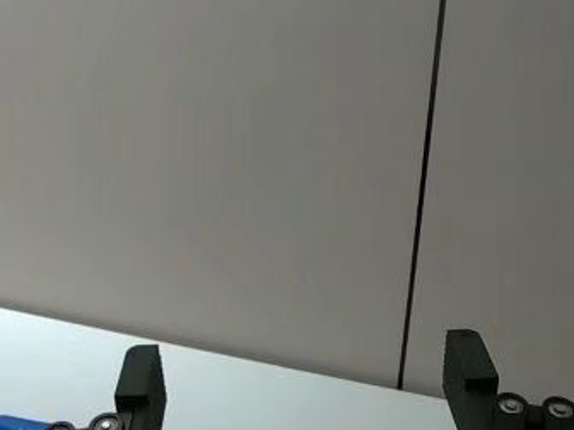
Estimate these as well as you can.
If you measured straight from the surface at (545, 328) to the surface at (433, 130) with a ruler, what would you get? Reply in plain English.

It comes to 18.3 cm.

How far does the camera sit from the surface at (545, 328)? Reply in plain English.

It's about 53.3 cm away.

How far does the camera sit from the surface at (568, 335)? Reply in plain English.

About 53.0 cm.

